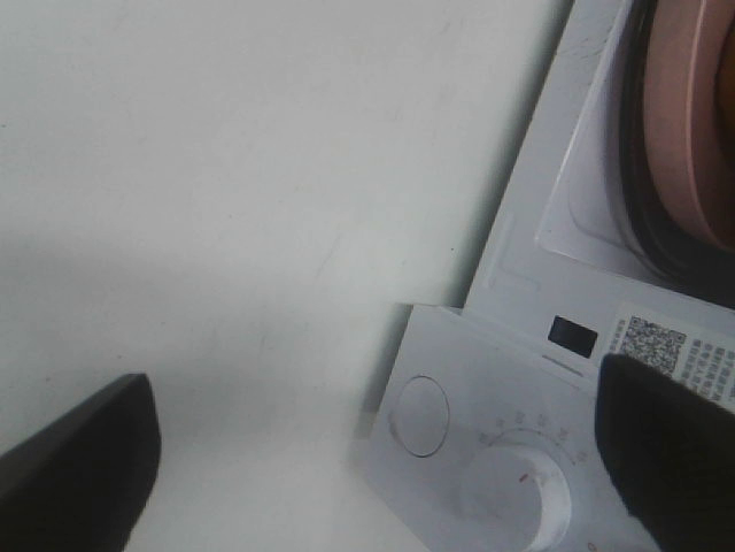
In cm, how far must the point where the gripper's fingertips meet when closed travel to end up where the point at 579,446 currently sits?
11.5

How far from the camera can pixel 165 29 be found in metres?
0.20

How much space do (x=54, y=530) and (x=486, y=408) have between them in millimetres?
180

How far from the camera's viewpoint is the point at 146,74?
20.2 cm

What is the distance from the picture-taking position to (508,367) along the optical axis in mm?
234

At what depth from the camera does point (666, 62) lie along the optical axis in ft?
0.86

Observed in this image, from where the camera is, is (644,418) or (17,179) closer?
(644,418)

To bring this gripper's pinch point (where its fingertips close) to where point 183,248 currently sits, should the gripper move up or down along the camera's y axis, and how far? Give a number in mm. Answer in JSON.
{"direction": "up", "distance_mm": 34}

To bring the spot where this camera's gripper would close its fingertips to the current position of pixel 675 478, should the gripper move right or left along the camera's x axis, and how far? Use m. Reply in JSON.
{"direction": "right", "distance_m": 0.050}

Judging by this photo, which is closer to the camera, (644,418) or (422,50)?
(644,418)

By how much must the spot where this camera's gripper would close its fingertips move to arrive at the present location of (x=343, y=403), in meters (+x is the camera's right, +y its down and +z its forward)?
(-0.013, 0.045, 0.177)

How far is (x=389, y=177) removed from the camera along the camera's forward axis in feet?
0.89

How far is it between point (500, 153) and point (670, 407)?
215mm

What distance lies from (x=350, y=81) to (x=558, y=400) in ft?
0.50

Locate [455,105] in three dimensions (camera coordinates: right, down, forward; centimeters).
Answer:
(4.2, -7.3, 28.0)

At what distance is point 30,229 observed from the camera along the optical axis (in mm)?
197

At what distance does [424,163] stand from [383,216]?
3.3 centimetres

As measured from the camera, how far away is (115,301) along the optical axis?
219 millimetres

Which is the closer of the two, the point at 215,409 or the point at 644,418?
the point at 644,418

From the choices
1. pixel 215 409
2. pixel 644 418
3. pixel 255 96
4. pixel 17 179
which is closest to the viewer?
pixel 644 418

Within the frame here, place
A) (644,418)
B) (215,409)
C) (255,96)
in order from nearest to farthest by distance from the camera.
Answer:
1. (644,418)
2. (255,96)
3. (215,409)

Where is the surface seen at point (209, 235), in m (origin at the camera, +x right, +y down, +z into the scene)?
(-0.064, -0.008, 0.232)

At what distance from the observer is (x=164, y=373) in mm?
239

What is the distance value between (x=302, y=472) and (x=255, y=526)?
0.111ft

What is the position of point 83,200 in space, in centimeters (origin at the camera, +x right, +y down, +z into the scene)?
(-10.0, -1.9, 20.3)

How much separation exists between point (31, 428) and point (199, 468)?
196mm

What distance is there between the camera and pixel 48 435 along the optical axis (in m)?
0.08
